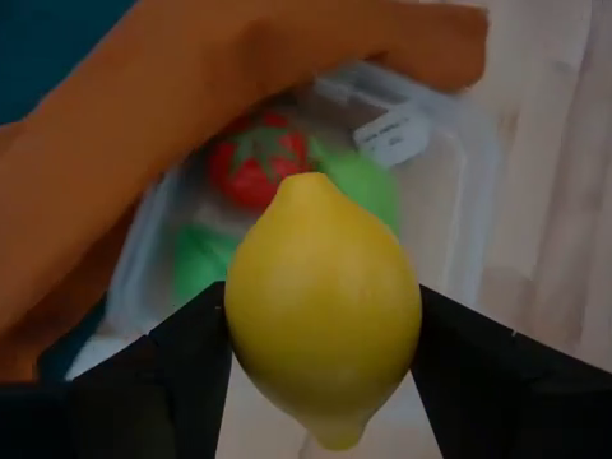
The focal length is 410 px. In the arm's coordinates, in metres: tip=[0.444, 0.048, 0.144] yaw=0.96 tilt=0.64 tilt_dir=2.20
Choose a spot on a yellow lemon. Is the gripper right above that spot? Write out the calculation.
Yellow lemon: at (323, 306)
Spot straight below the gripper: (317, 305)
Gap right in the picture ≈ -0.009 m
Gap up in the picture ≈ -0.003 m
Picture right, in the arm's axes = (cos(yaw), sin(yaw)) = (cos(0.96), sin(0.96)) = (0.574, 0.819)
Picture up, in the arm's axes = (-sin(yaw), cos(yaw)) = (-0.819, 0.574)
Move = gap right × picture right + gap up × picture up = -0.009 × (0.574, 0.819) + (-0.003) × (-0.819, 0.574) = (-0.003, -0.009) m
Goal = tip + move = (0.444, 0.048) + (-0.003, -0.009) = (0.441, 0.039) m
Distance to move = √((-0.003)² + (-0.009)²) = 0.009 m
Lined up (within 0.02 m)? 0.009 < 0.02, so yes
